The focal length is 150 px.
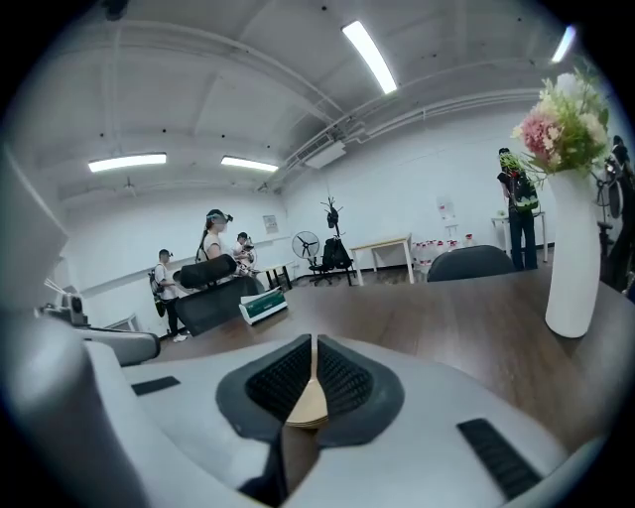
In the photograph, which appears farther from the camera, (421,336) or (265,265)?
(265,265)

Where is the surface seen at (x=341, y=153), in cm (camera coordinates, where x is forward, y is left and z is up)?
(282.6, -54.2, 233.6)

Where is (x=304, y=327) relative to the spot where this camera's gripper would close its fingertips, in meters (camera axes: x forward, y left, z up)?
(0.285, 0.028, -0.132)

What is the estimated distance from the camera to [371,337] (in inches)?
10.88

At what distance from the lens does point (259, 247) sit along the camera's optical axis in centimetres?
386.6

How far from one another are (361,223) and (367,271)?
1103 millimetres

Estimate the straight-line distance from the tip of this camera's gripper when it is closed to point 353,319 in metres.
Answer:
0.292

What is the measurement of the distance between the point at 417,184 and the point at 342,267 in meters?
2.116

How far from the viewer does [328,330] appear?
346 millimetres

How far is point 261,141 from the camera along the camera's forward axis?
8.244 feet

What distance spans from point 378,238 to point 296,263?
2645 millimetres

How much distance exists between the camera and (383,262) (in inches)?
122.72

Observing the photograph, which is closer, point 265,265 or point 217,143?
point 217,143

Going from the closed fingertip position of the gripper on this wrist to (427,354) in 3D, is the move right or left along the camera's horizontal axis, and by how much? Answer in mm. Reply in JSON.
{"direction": "right", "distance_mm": 183}

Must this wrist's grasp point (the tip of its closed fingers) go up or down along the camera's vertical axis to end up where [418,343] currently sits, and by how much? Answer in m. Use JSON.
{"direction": "down", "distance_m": 0.092}

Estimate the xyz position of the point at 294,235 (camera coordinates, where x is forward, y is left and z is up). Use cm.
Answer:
(467.2, 71.8, 79.5)

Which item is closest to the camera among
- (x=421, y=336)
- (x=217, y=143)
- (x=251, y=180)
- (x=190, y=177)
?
(x=421, y=336)

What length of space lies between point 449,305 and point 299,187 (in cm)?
451.3

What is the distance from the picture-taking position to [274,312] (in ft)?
1.739

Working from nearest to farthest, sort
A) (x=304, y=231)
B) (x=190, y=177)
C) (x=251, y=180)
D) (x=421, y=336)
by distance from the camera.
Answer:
(x=421, y=336) < (x=190, y=177) < (x=251, y=180) < (x=304, y=231)

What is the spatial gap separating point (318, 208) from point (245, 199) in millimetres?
1990

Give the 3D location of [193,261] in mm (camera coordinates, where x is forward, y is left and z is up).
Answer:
(2630, 2571, -13)

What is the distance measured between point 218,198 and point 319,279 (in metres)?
3.219

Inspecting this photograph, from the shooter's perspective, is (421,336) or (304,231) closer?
(421,336)

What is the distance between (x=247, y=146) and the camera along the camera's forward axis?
2449 mm

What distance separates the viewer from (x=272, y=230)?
4189mm

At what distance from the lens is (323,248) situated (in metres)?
3.890
